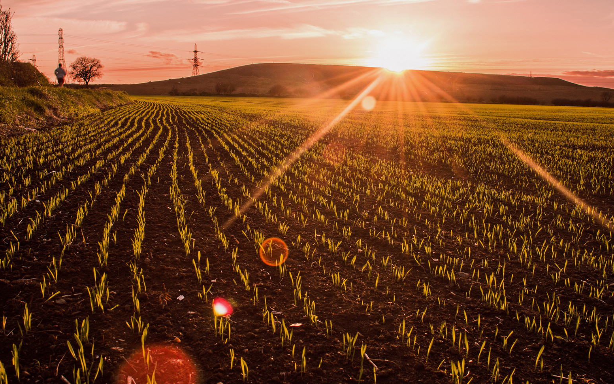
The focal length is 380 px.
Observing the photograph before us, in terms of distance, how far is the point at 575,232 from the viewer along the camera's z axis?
566cm

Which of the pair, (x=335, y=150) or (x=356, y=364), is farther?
(x=335, y=150)

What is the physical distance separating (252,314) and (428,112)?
40.2 m

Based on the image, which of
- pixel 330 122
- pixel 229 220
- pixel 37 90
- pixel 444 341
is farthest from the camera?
pixel 330 122

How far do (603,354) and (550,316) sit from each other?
0.52 m

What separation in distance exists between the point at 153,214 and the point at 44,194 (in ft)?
6.74

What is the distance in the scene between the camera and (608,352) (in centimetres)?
291

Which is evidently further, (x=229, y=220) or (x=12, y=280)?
(x=229, y=220)

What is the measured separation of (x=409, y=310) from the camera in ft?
11.3

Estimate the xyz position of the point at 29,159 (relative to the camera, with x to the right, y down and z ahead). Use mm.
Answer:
(-6063, -703, 8276)

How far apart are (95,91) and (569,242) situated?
41.1 meters

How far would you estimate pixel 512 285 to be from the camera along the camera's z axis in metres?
3.96

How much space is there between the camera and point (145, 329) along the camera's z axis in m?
2.72

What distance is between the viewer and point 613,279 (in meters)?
4.15

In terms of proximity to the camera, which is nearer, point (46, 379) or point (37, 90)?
point (46, 379)

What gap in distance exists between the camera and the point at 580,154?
1301 cm

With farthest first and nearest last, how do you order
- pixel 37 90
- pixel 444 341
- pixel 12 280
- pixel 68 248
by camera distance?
pixel 37 90 > pixel 68 248 > pixel 12 280 > pixel 444 341

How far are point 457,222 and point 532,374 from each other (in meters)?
3.54

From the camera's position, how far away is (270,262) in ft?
14.2

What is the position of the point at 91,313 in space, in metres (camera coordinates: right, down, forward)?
(-1.79, 1.01, 3.16)

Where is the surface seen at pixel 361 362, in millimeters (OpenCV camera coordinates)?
(393, 1227, 2723)

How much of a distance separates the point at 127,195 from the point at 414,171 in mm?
7000

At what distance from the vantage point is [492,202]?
7.17m
